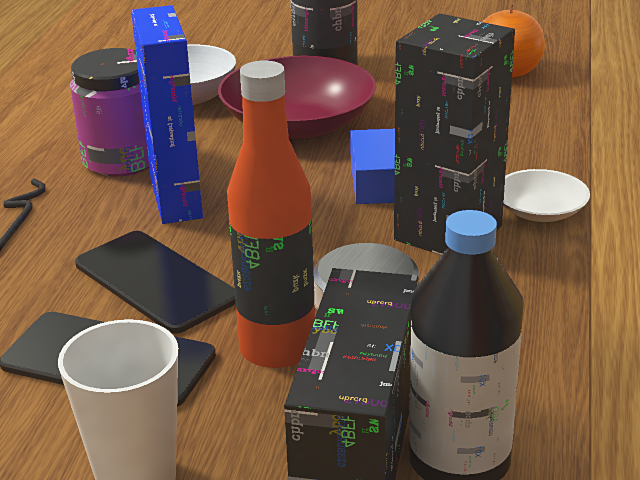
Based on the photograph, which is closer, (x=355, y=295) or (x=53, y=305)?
(x=355, y=295)

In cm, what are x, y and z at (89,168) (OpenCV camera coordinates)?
(-22.9, -7.1, 114.1)

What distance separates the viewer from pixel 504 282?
69.8 centimetres

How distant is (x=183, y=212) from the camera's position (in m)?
1.057

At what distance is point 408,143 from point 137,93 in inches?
11.37

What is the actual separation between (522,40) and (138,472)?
28.97 inches

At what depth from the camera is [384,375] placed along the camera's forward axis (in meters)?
0.712

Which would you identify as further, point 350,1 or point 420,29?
point 350,1

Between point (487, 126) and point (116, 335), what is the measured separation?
370mm

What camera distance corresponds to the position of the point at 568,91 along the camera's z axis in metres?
1.283

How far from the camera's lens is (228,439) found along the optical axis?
31.68 inches

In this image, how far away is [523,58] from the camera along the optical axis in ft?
4.191

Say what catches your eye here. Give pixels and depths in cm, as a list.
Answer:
- bowl [311, 94]: 127.2 cm

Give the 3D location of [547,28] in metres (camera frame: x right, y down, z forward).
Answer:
(0.286, -0.266, 1.445)

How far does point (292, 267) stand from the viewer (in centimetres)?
83.0

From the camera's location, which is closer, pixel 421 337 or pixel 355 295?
pixel 421 337

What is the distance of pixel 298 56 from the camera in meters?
1.280
